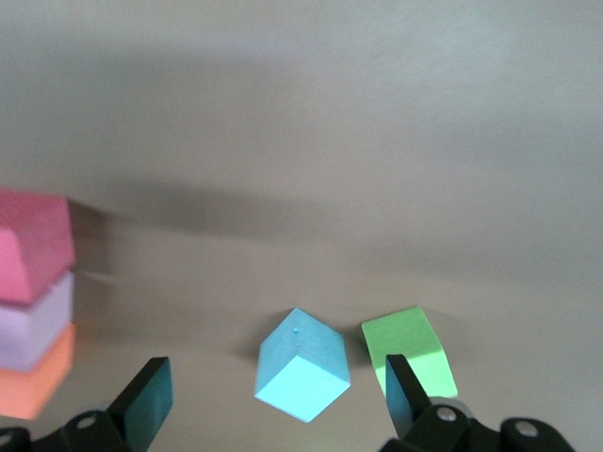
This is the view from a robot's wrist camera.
[request] Listing the orange block @ <25, 391> and the green cube @ <405, 333> by position from left to right, someone accidentally reversed the order. Which ended up last, the orange block @ <25, 391> or the green cube @ <405, 333>?
[reply] the orange block
[request] For a grab at the centre of this view, which way would the grab be too far relative to the green cube @ <405, 333>, left or right?
[reply] left
[request] If this image were split down the middle into two tiles, which tile would hold the orange block @ <25, 391>, left or right?
[reply] left
[request] If you reflected this image in a mirror held along its bottom edge, would the reflection show the light blue cube @ <302, 367> to the left or right of the pink block @ <36, 240>?
[reply] right
